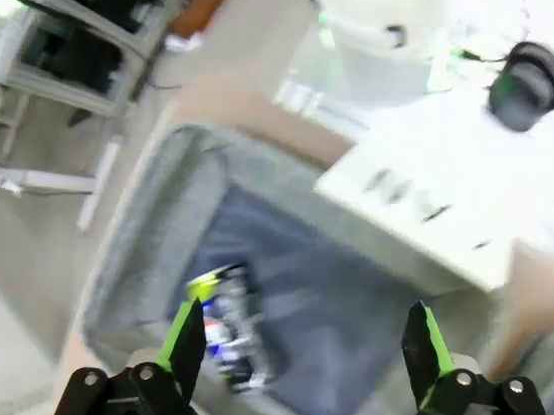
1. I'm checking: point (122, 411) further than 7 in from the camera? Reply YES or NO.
NO.
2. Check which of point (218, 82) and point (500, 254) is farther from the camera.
Point (218, 82).
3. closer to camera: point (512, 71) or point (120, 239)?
Point (120, 239).
